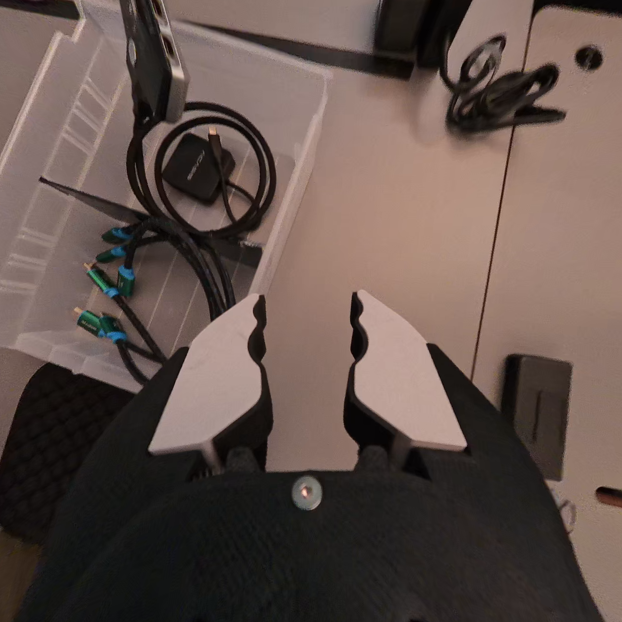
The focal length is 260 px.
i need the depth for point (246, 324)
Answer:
0.104 metres
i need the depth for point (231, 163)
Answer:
0.285 metres
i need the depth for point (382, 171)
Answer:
0.294 metres
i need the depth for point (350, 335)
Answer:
0.282 metres
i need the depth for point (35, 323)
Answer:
0.244 metres
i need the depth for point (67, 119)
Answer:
0.220 metres
